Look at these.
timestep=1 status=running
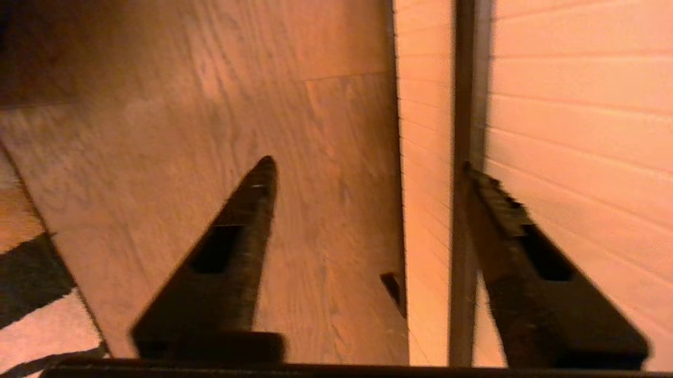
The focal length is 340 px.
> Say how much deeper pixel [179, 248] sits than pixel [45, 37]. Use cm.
12.4 cm
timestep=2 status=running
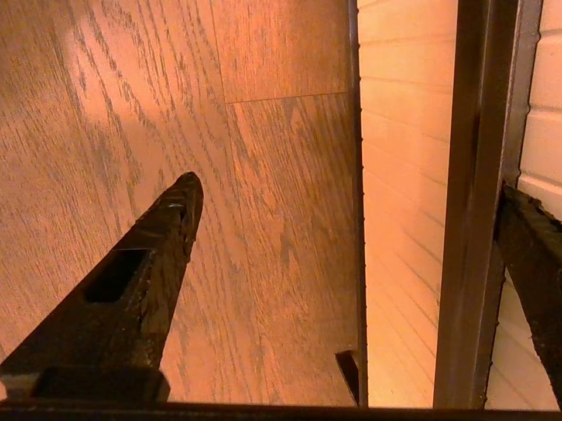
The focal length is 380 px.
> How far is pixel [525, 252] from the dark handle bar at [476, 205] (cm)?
2.6 cm
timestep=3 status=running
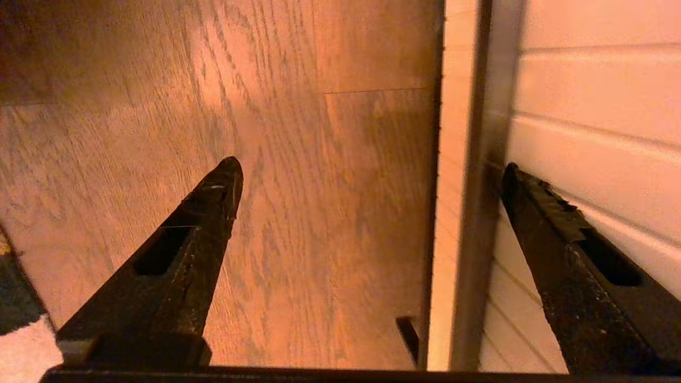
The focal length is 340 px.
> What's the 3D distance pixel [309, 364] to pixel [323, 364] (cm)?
2.0 cm
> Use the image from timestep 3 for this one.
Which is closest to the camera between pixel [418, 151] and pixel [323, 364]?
pixel [418, 151]
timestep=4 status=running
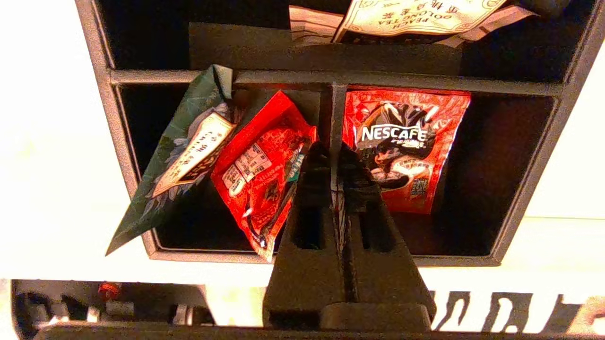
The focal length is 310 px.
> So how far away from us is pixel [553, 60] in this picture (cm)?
15.7 cm
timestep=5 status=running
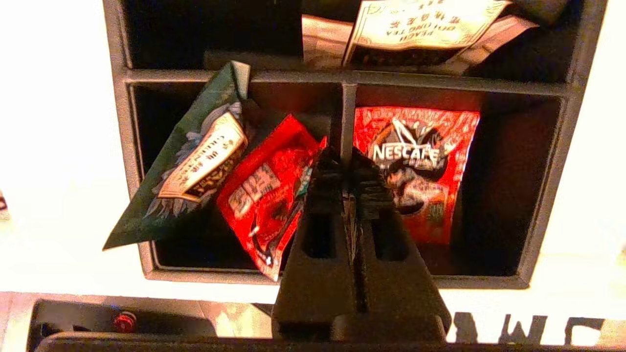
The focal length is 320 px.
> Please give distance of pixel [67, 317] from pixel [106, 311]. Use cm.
6.7 cm
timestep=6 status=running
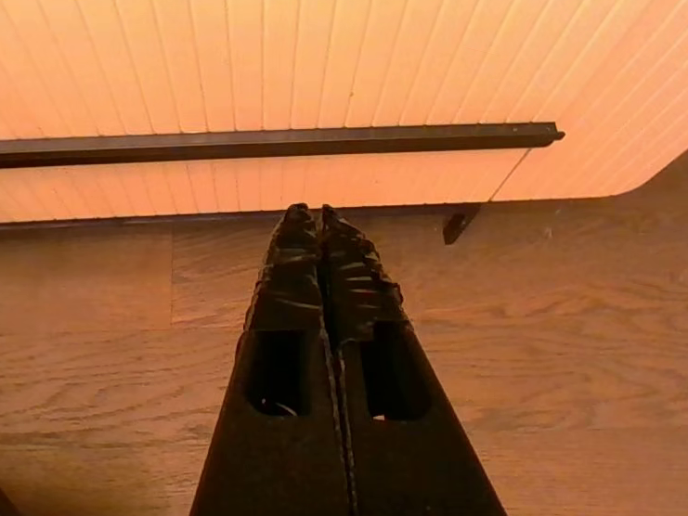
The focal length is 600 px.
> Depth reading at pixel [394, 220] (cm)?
79.4 cm
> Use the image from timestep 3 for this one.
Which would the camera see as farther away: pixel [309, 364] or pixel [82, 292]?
pixel [309, 364]
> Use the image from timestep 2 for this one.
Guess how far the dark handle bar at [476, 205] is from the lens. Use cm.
12.3 cm
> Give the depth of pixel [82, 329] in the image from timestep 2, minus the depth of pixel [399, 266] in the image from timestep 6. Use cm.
-70.0 cm
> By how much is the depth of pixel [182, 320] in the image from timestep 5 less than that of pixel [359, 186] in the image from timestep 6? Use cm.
11.8 cm
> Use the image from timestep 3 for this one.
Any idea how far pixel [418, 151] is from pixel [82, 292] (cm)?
43.0 cm
